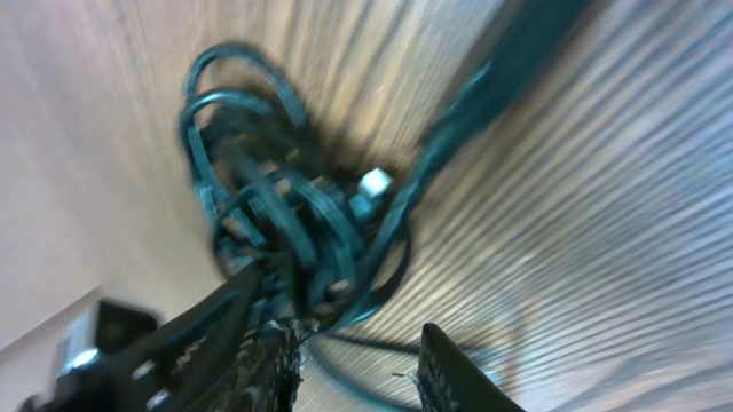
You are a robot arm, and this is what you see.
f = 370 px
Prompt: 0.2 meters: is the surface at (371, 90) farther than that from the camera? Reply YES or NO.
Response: NO

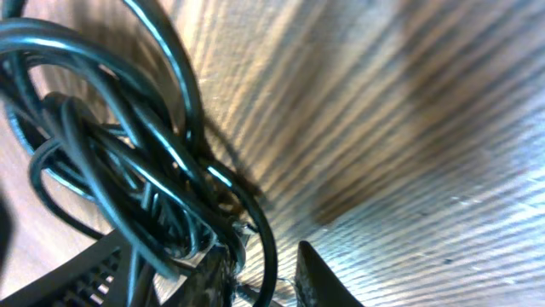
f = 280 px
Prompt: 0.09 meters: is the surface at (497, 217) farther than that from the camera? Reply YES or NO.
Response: NO

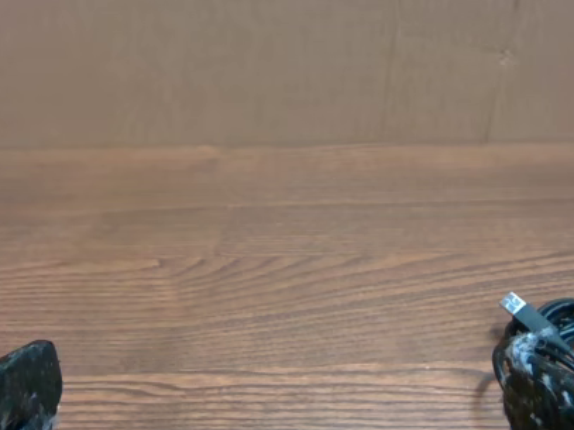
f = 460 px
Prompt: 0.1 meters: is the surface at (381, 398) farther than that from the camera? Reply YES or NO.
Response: YES

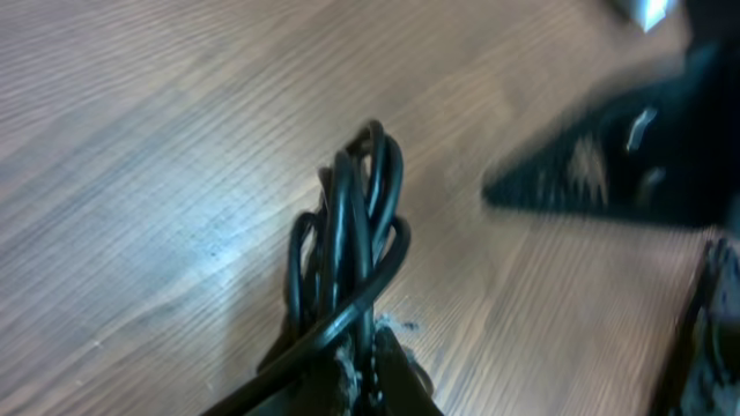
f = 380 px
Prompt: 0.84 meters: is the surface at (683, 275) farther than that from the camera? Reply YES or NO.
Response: NO

